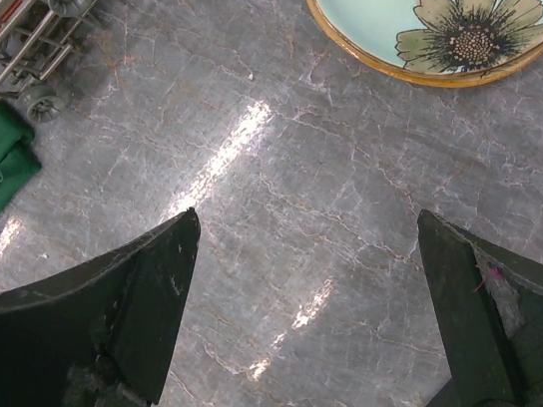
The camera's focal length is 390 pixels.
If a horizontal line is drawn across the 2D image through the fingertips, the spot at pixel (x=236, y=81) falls above it.
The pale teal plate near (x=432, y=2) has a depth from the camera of 27.6 cm.
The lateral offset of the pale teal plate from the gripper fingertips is 8.9 cm to the right.
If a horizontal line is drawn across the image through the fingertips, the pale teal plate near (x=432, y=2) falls above it.
